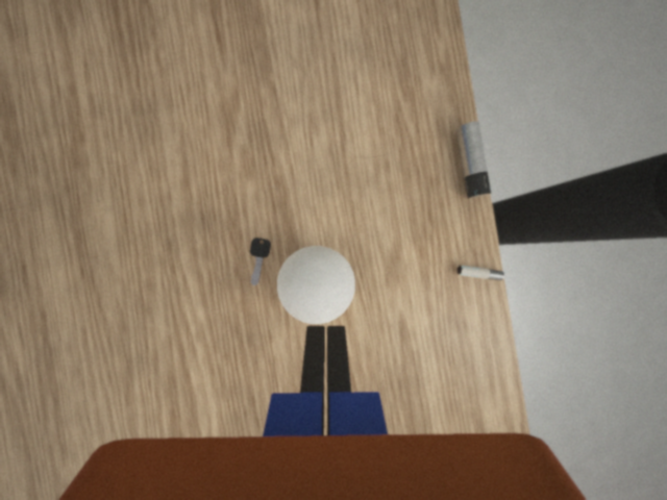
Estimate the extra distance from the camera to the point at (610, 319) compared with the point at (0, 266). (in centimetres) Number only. 68.2
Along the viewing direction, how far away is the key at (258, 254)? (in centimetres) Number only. 26.3
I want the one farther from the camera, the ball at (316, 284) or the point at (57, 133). point at (57, 133)
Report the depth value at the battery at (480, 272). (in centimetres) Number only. 26.7
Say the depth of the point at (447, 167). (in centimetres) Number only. 27.7
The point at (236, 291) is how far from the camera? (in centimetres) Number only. 26.4
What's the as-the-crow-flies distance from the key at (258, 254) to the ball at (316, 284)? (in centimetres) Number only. 8.7
